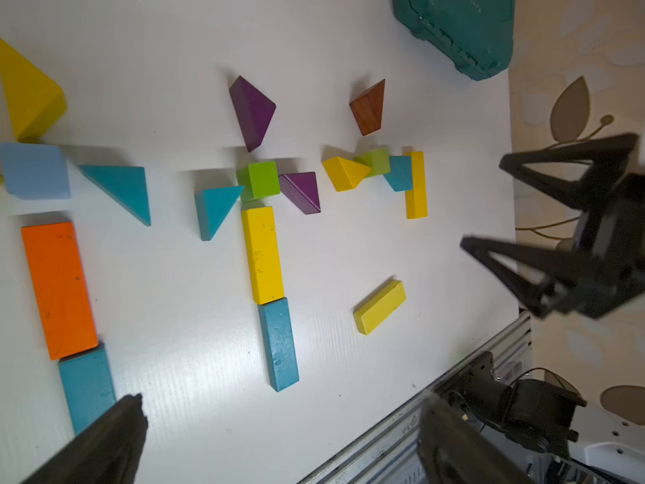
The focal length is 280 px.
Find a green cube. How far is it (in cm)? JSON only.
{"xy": [258, 175], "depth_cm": 25.9}
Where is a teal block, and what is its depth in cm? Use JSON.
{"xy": [275, 317], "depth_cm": 29.0}
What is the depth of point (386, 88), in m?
0.383
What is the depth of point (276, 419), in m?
0.311
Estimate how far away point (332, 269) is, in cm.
34.5
